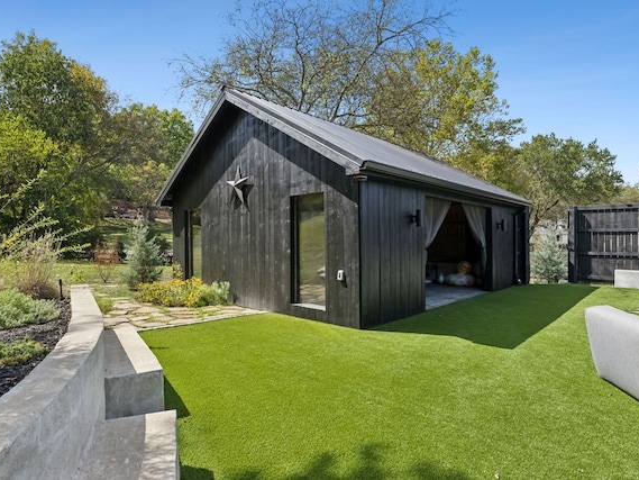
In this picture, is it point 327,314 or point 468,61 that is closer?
point 327,314

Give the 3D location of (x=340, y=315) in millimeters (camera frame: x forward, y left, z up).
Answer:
(5975, -327, -1165)

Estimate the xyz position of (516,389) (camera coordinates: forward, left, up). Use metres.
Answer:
(3.58, -1.81, -1.38)

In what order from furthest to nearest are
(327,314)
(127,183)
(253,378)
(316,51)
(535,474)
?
(127,183)
(316,51)
(327,314)
(253,378)
(535,474)

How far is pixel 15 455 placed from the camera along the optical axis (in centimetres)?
117

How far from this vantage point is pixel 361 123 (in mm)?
18645

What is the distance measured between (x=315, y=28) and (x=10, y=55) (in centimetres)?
1437

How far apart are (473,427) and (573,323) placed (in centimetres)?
444

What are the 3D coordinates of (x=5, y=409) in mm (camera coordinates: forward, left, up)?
(1359, 1125, -606)

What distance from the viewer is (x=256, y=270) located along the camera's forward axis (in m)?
7.39

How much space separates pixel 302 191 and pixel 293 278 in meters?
1.53

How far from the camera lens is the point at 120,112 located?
2228 centimetres

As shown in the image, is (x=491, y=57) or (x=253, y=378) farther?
(x=491, y=57)

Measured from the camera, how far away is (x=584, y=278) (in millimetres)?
12352

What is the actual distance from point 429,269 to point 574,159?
19885 mm

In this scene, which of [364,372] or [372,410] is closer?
[372,410]

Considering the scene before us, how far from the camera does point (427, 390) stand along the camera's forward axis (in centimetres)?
352

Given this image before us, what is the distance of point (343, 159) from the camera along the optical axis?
549 cm

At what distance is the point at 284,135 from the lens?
22.5 feet

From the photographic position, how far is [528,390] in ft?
11.7

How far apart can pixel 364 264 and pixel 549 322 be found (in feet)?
10.7

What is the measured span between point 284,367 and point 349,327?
6.18ft

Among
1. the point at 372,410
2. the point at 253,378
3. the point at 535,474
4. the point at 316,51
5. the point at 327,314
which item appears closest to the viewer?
the point at 535,474
